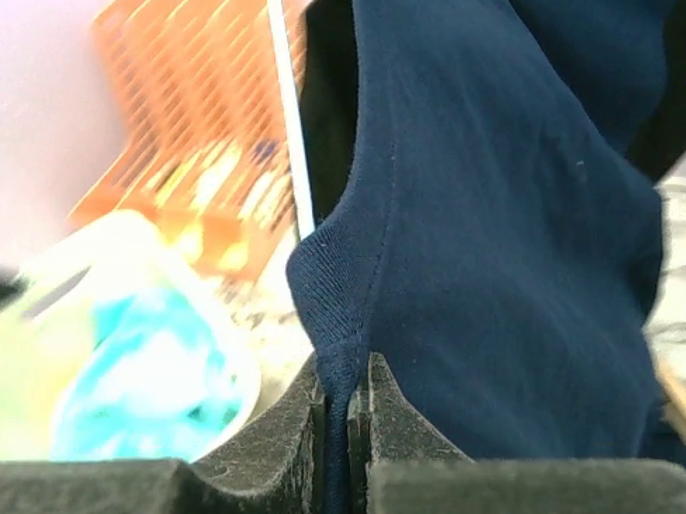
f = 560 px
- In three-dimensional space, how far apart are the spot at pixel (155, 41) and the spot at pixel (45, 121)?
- 21.0 centimeters.
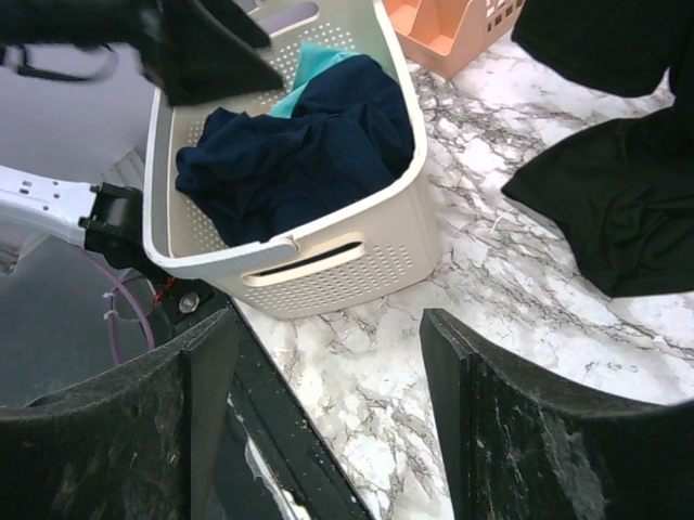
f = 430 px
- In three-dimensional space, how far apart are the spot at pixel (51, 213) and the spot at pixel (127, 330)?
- 20.0 centimeters.
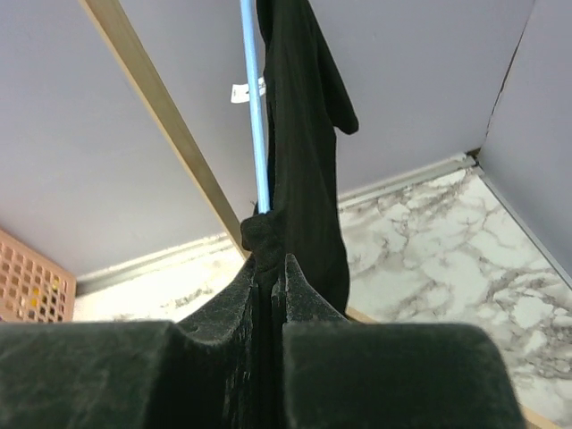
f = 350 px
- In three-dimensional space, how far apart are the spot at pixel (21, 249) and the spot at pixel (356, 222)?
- 56.0 centimeters.
